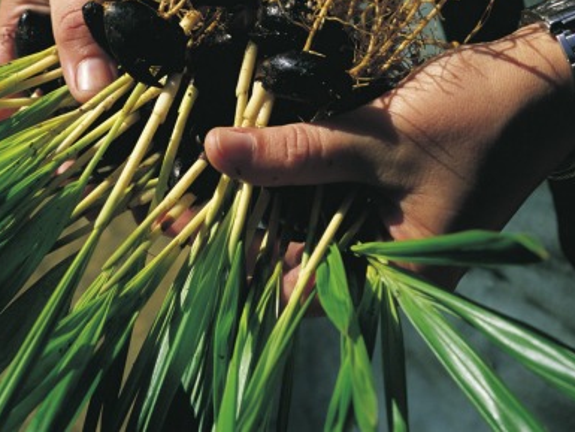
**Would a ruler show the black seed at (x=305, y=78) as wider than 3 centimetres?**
no

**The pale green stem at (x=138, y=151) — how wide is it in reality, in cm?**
roughly 0.5 centimetres

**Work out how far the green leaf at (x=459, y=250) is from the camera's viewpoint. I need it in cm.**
The green leaf at (x=459, y=250) sits about 45.7 centimetres away.

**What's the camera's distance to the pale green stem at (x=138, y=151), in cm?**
I'd say 55.5 centimetres.

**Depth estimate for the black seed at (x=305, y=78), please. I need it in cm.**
It's roughly 52.5 centimetres from the lens.

